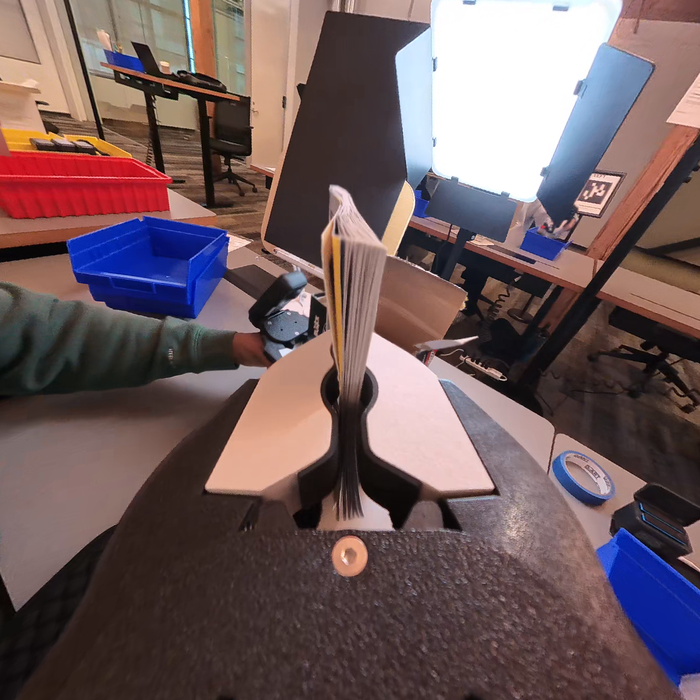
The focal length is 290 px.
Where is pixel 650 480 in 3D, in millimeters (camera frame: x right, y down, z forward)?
(1558, 677, 1522)

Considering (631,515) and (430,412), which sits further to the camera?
(631,515)

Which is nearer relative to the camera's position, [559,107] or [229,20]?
[559,107]

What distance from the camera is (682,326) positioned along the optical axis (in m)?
1.23

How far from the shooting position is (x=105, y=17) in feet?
14.62

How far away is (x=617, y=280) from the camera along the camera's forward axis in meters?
1.56

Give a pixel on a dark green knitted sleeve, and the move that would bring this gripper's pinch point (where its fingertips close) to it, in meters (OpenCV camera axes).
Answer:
(102, 342), offset (-0.337, -0.002, 0.257)

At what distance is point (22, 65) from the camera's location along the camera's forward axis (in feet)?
14.23

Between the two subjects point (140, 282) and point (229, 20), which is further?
point (229, 20)

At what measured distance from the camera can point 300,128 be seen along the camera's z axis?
2.029 ft

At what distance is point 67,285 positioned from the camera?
686mm

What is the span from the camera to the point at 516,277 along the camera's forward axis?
1579 mm

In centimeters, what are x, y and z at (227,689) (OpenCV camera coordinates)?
(-1.6, 4.3, 3.7)

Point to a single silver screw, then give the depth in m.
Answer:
[349, 556], 0.052 m

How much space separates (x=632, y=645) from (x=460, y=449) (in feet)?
0.12

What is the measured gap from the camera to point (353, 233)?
76 millimetres

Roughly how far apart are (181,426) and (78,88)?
23.713 feet

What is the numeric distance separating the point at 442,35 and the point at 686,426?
2.79m

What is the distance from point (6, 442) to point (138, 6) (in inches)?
297.76

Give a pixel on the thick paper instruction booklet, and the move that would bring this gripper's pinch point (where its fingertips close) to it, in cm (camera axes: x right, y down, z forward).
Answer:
(354,288), offset (0.1, -0.8, -6.7)
